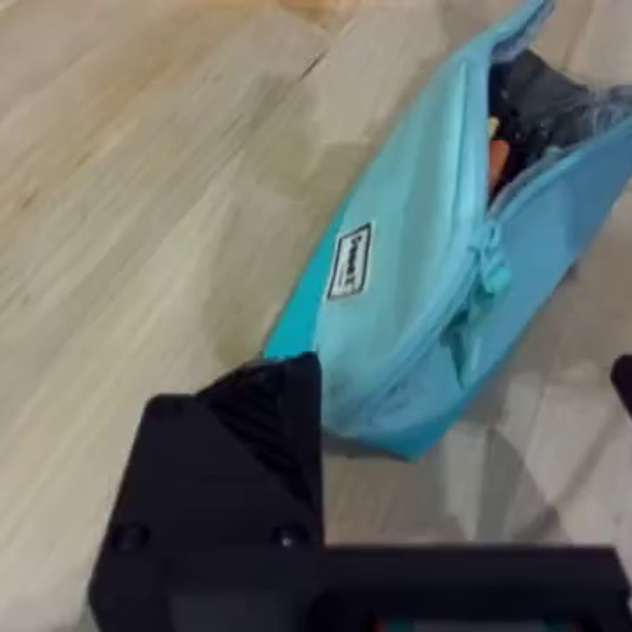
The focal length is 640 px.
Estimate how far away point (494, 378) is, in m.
0.291
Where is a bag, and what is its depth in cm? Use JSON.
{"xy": [441, 262], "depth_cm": 20.9}
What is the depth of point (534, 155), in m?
0.317
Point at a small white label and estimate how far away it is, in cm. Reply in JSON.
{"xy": [351, 253], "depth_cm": 24.2}
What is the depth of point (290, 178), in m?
0.314
